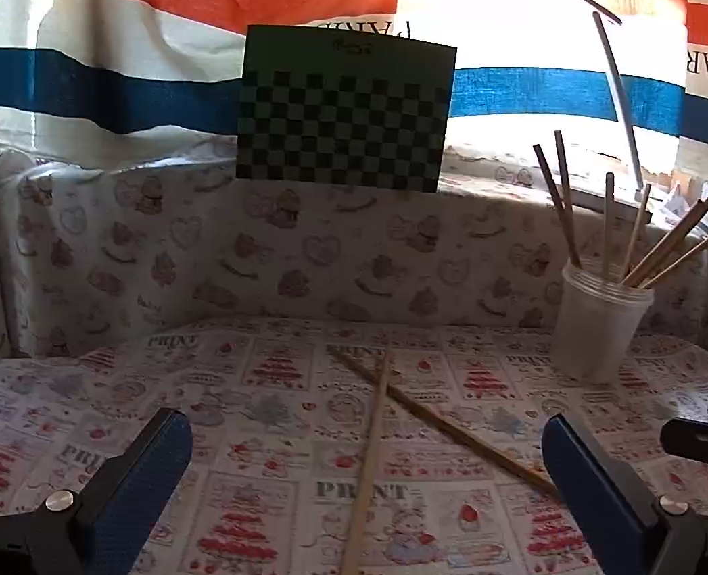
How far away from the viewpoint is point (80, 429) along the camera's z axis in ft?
0.78

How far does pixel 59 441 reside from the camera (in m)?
0.22

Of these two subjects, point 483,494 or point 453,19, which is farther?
point 453,19

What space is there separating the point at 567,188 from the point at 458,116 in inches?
7.81

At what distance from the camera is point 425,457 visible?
25.3cm

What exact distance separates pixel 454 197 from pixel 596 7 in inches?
12.02

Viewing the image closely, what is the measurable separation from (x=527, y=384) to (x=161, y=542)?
1.031 feet

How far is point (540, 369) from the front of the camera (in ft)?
1.21

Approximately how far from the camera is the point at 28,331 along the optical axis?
361 mm

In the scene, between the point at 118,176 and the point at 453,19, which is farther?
the point at 453,19

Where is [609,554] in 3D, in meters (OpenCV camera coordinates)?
(0.052, 0.054, 0.059)

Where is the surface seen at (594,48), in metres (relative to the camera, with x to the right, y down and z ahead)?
(0.297, -0.299, 0.389)

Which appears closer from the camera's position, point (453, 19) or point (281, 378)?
point (281, 378)

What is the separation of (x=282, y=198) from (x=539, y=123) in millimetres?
346

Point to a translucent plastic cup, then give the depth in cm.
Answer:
(600,324), 32.7 cm

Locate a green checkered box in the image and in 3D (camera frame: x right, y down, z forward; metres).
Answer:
[343, 111], at (-0.009, -0.143, 0.316)

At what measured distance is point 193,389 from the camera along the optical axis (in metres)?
0.29

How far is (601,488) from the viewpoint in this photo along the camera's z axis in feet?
0.23

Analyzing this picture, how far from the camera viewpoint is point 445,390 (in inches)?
12.81
